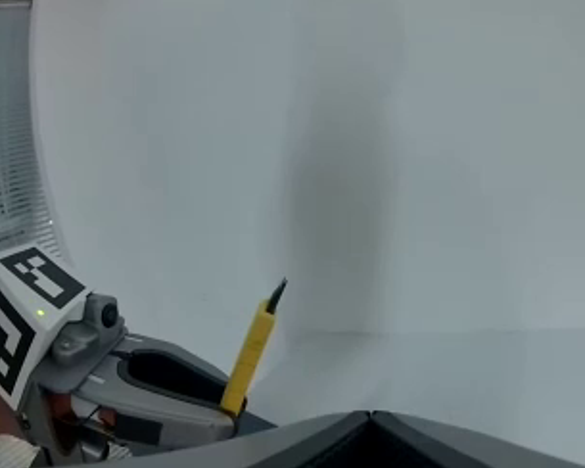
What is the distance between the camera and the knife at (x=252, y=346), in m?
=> 0.18 m
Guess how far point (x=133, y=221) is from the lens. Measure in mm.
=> 936 mm
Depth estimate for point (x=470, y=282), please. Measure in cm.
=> 40 cm
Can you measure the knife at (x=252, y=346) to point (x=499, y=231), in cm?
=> 38 cm
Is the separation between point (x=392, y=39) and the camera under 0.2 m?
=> no
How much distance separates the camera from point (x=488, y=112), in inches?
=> 13 in
